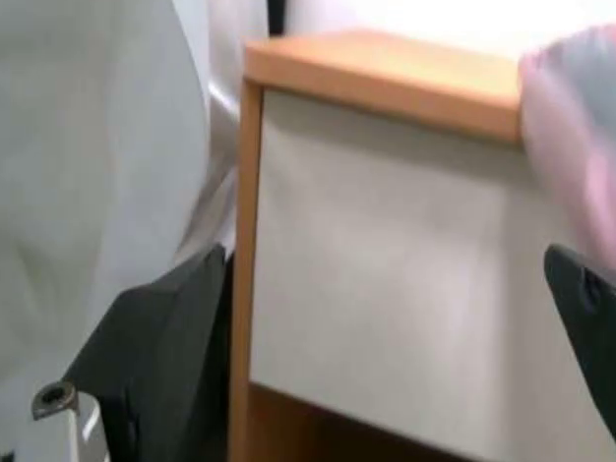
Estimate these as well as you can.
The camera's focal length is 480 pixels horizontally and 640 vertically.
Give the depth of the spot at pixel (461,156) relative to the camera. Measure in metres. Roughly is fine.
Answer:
0.24 metres.
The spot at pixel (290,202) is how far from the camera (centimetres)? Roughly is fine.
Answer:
28 centimetres.
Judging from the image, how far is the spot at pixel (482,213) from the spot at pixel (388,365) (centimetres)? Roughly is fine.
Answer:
9 centimetres.
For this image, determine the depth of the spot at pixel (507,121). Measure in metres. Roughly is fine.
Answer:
0.22 metres.
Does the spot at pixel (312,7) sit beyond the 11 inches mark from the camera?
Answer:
Yes.
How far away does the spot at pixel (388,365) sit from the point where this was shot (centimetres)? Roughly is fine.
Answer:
28 centimetres.
